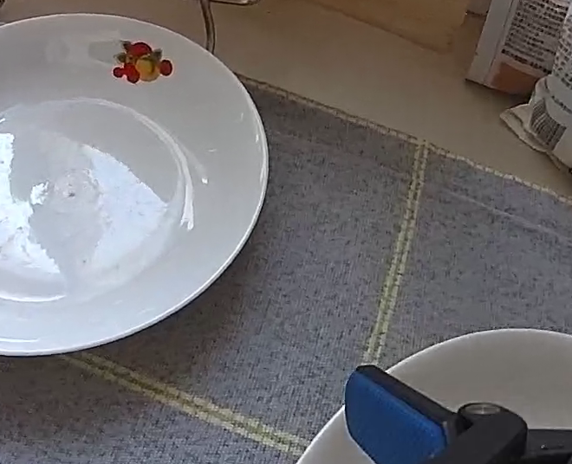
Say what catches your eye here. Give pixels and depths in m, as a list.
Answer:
- stacked plates [508,386]: 0.223 m

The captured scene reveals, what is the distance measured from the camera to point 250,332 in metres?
0.246

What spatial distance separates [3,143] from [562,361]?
0.839ft

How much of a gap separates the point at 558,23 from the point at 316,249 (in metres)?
0.176

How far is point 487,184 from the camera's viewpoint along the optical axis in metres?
0.303

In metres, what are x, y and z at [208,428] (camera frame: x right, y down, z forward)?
(-0.026, 0.070, 0.223)

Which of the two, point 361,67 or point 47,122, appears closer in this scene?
point 47,122

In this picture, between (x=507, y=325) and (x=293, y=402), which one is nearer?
(x=293, y=402)

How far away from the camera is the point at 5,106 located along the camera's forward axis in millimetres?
287

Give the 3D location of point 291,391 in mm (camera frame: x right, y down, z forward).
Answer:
(3, 59, 235)

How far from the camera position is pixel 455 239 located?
28.3 cm

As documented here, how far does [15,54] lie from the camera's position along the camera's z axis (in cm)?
28.7

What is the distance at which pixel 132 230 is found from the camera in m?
0.258

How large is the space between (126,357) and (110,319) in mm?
24

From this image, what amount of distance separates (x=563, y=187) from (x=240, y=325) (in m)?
0.185

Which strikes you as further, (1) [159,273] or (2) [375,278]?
(2) [375,278]

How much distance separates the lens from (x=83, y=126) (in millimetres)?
287

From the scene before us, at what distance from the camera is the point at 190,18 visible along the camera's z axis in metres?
0.343
